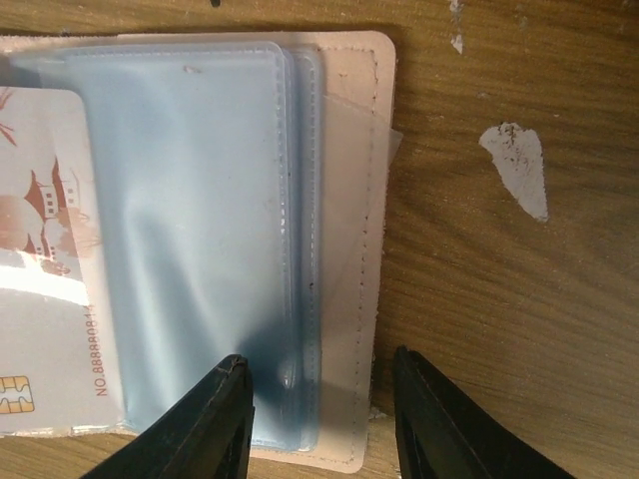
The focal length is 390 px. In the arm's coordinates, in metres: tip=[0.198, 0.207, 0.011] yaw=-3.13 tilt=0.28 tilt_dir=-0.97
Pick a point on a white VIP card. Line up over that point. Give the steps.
White VIP card: at (61, 384)
Where the gripper would land: (323, 372)
Error right in the image ≈ -0.067 m
Error up in the image ≈ -0.004 m
Image right, in the arm's axes = (cos(yaw), sin(yaw)) = (cos(-3.13), sin(-3.13)) = (-1.000, -0.012)
Image up, in the arm's axes = (-sin(yaw), cos(yaw)) = (0.012, -1.000)
Move = error right * image right + error up * image up = -0.067 * (-1.000, -0.012) + (-0.004) * (0.012, -1.000) = (0.067, 0.005) m
Target = tip + move = (0.198, 0.207) + (0.067, 0.005) = (0.265, 0.212) m
Length of the move = sqrt(0.067^2 + 0.005^2) = 0.067 m
Lined up before the move (within 0.02 m)? 0.067 >= 0.02, so no
